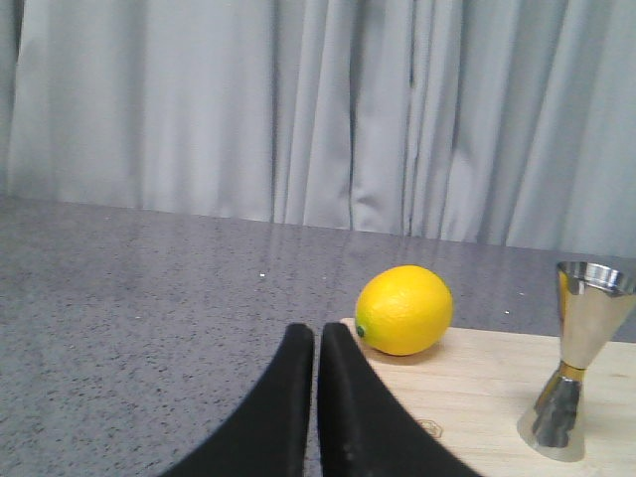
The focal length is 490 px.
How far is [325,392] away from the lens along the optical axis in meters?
0.096

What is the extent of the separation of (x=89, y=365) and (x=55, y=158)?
42.5 cm

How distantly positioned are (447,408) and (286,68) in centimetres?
51.4

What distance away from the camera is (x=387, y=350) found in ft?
1.235

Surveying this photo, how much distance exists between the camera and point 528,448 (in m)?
0.311

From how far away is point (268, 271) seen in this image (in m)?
0.566

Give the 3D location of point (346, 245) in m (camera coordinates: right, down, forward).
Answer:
(0.039, 0.038, 0.688)

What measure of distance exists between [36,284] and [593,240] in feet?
2.656

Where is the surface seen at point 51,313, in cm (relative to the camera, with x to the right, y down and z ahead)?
(-22.8, 8.1, 42.2)

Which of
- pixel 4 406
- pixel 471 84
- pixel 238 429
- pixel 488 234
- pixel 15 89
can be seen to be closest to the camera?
pixel 238 429

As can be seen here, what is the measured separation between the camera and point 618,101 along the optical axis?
76.9 cm

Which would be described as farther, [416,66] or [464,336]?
[416,66]

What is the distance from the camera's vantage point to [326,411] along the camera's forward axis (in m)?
0.094

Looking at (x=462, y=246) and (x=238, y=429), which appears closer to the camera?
(x=238, y=429)

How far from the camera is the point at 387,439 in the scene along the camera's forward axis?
0.068 m

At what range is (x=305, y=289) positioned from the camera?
53.3 cm

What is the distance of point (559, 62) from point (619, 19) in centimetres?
13.2

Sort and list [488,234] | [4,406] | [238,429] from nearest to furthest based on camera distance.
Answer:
[238,429], [4,406], [488,234]

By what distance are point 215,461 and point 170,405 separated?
11.74 inches

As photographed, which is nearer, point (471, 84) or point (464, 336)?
point (464, 336)

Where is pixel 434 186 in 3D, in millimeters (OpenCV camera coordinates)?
(181, -50, 762)

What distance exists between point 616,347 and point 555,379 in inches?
8.08

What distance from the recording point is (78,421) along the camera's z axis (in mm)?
307
